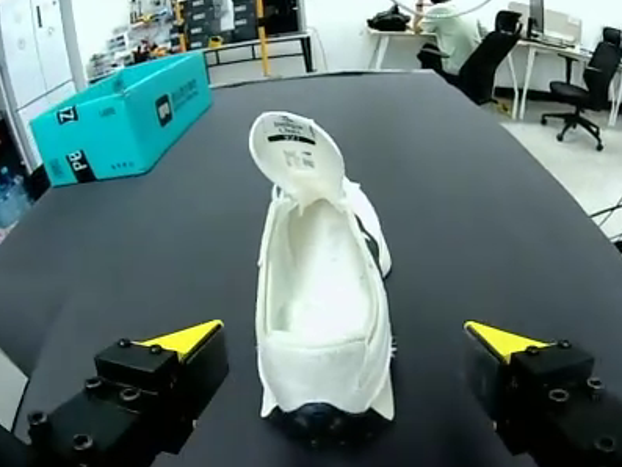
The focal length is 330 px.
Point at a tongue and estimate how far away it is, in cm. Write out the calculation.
Location: (292, 148)
Endpoints: (259, 117), (339, 197)
Size in pixels = √((339 − 259)² + (197 − 117)²) = 113 px
True size ≈ 7.8 cm
Distance from the camera = focal length × true size ÷ size in pixels = 330 × 7.8 ÷ 113 = 22.8 cm
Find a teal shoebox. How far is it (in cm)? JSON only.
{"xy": [110, 132], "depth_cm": 46.1}
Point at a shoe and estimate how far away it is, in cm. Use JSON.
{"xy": [320, 213], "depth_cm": 22.1}
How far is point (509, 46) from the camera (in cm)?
188.6
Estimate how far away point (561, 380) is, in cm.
5.8
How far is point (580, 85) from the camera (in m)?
2.87
